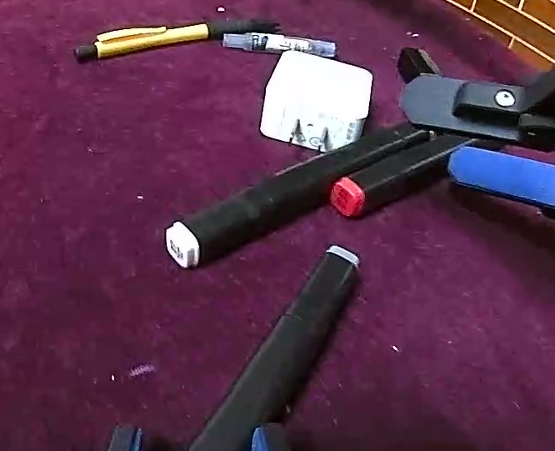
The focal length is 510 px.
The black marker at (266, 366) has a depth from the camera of 139 mm.
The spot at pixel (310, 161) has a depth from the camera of 202 mm.
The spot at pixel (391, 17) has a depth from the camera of 374 mm.
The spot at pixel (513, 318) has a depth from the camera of 182 mm.
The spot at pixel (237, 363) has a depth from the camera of 149 mm.
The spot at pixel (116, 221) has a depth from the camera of 181 mm.
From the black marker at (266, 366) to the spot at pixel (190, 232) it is 52 mm.
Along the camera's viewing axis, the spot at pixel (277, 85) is 223 mm out.
